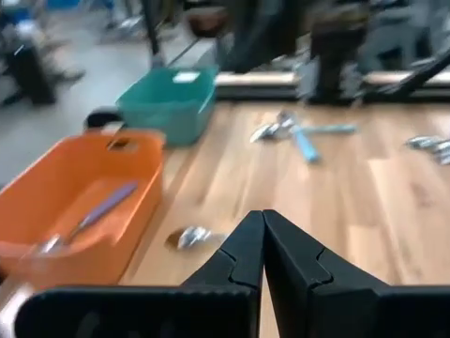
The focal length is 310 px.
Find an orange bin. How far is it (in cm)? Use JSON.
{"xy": [92, 162], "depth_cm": 42.8}
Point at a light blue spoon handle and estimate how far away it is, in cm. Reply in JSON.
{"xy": [311, 155], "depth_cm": 46.5}
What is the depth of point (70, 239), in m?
0.36
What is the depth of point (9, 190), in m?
0.32
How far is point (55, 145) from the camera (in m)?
0.39
